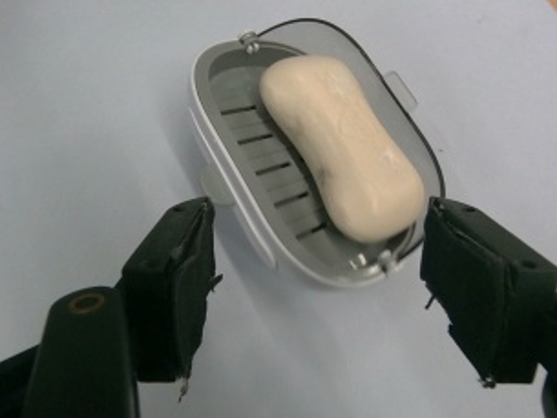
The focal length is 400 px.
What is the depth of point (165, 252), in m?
0.074
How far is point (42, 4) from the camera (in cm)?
24.0
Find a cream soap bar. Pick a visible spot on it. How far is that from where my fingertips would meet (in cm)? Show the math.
Where the fingertips would meet: pixel (317, 227), depth ~ 11.2 cm
Cream soap bar: pixel (362, 172), depth ~ 16.3 cm
Forward = object depth - fingertip depth = 16.3 - 11.2 = 5.1 cm
Right of the fingertips ~ 2.3 cm
Down from the fingertips ~ -2.0 cm
Distance = sqrt(forward**2 + right**2 + down**2) = sqrt(5.1**2 + 2.3**2 + (-2.0)**2) = 5.9 cm
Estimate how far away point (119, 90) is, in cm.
22.9
